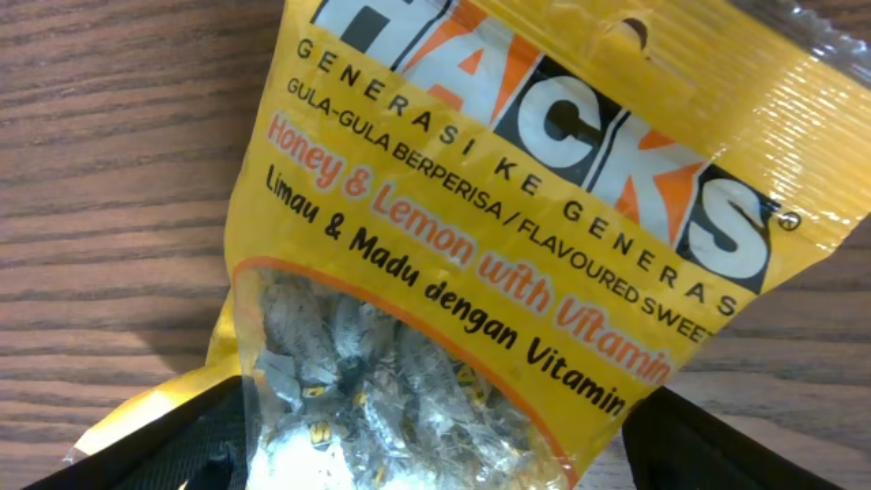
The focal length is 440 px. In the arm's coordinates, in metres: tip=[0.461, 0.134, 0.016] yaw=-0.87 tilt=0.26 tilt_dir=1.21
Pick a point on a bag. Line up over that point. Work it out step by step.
Bag: pixel (546, 174)
Going straight down, the gripper lands at: (434, 401)
Offset right in the image: about 0.019 m
Offset up in the image: about 0.051 m
Image right, in the arm's axes = (cos(yaw), sin(yaw)) = (cos(-0.87), sin(-0.87)) = (0.645, -0.764)
Image up, in the arm's axes = (-sin(yaw), cos(yaw)) = (0.764, 0.645)
Move = offset right * image right + offset up * image up = 0.019 * (0.645, -0.764) + 0.051 * (0.764, 0.645) = (0.051, 0.018) m
New position = tip + move = (0.461, 0.134) + (0.051, 0.018) = (0.512, 0.152) m
Distance to move = sqrt(0.051^2 + 0.018^2) = 0.054 m
Lined up to begin with (within 0.02 m)? 0.054 >= 0.02, so no
